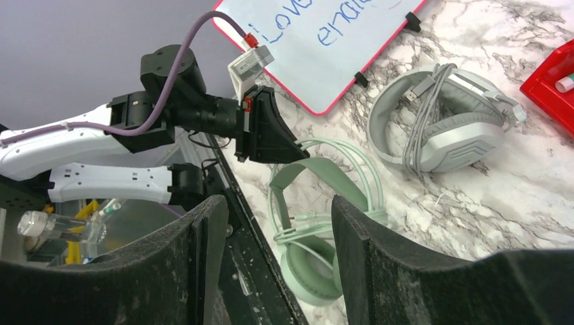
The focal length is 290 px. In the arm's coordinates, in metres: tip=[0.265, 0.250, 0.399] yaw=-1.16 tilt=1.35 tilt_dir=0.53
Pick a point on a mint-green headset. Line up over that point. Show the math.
Mint-green headset: pixel (309, 263)
Where the gripper would land: (406, 270)
Error right in the image ≈ -0.095 m
Error up in the image ≈ 0.001 m
Image right, in the arm's axes = (cos(yaw), sin(yaw)) = (cos(-1.16), sin(-1.16)) = (0.399, -0.917)
Image up, in the arm's axes = (-sin(yaw), cos(yaw)) = (0.917, 0.399)
Move = error right × image right + error up × image up = -0.095 × (0.399, -0.917) + 0.001 × (0.917, 0.399) = (-0.037, 0.088) m
New position = tip + move = (0.265, 0.250) + (-0.037, 0.088) = (0.228, 0.338) m
Distance to move = √((-0.037)² + 0.088²) = 0.095 m
Lined up before moving (within 0.02 m)? 0.095 ≥ 0.02, so no
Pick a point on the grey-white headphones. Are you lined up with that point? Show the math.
Grey-white headphones: pixel (451, 141)
Where the gripper would land: (406, 270)
Error right in the image ≈ 0.100 m
Error up in the image ≈ 0.150 m
Image right, in the arm's axes = (cos(yaw), sin(yaw)) = (cos(-1.16), sin(-1.16)) = (0.399, -0.917)
Image up, in the arm's axes = (-sin(yaw), cos(yaw)) = (0.917, 0.399)
Move = error right × image right + error up × image up = 0.100 × (0.399, -0.917) + 0.150 × (0.917, 0.399) = (0.177, -0.032) m
New position = tip + move = (0.265, 0.250) + (0.177, -0.032) = (0.442, 0.218) m
Distance to move = √(0.177² + (-0.032)²) = 0.180 m
Lined up (within 0.02 m)? 0.180 ≥ 0.02, so no
